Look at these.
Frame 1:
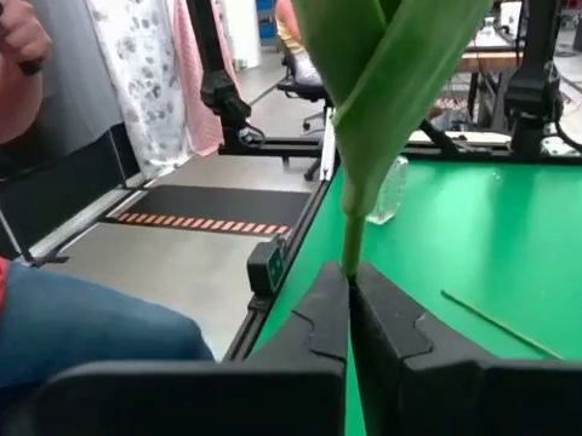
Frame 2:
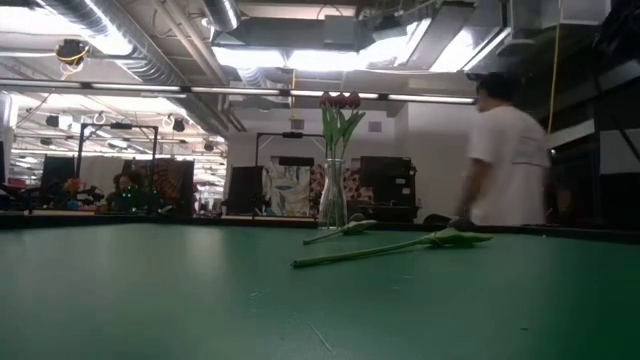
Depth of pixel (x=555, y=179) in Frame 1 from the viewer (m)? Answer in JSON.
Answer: {"value_m": 0.65}
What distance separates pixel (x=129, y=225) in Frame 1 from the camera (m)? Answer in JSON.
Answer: {"value_m": 2.33}
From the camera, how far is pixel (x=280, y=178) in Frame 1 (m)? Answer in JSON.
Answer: {"value_m": 2.71}
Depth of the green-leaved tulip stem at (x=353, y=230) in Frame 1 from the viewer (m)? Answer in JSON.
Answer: {"value_m": 0.10}
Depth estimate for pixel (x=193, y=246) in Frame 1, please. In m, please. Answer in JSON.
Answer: {"value_m": 2.07}
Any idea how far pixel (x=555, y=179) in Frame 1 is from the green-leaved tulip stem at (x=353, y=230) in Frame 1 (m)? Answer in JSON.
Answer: {"value_m": 0.72}
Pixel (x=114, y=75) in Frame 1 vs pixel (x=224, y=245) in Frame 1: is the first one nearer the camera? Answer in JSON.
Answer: {"value": false}
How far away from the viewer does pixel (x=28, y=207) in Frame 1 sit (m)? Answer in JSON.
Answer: {"value_m": 2.10}
